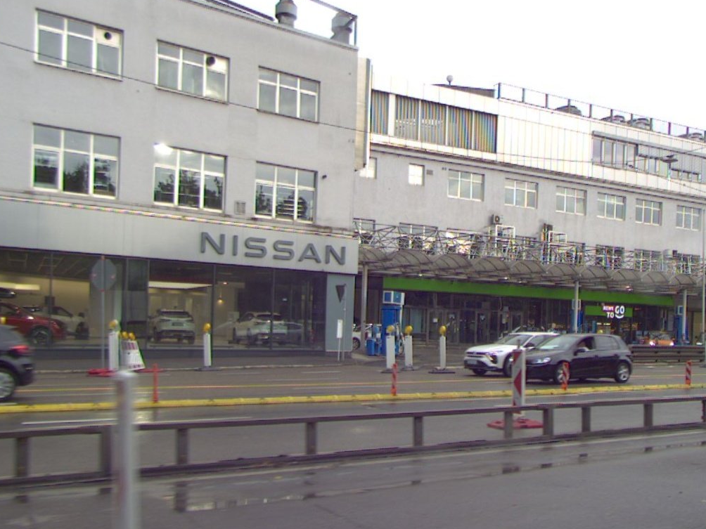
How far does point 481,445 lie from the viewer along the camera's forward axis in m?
8.55

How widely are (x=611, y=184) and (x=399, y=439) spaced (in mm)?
49715

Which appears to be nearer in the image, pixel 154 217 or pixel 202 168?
pixel 154 217

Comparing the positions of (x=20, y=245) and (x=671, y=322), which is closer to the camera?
(x=20, y=245)

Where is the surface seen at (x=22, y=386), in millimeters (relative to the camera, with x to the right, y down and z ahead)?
(-6559, 2354, 13874)

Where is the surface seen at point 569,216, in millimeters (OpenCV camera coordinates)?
(16201, -3411, 51745)

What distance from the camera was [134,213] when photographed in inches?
1048

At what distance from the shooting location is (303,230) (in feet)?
99.9

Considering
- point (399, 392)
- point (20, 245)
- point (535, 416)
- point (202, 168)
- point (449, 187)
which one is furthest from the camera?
point (449, 187)

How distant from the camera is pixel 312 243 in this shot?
30.6m

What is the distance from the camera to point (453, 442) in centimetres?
870

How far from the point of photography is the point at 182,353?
86.9 ft

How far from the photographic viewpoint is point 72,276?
4299 centimetres

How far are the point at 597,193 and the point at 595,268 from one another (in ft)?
47.2

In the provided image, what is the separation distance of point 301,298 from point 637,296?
32.3m

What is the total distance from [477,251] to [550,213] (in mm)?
11034

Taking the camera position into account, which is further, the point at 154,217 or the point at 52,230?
the point at 154,217

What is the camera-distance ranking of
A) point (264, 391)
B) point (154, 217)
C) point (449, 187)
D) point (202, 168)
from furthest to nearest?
point (449, 187) → point (202, 168) → point (154, 217) → point (264, 391)

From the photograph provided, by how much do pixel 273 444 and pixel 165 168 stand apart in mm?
23281

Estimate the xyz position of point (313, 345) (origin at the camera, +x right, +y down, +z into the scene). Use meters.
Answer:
(-1.75, 3.50, 30.58)

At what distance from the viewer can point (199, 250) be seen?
1096 inches

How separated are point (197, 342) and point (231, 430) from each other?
18517 millimetres

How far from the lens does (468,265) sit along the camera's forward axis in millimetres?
39313
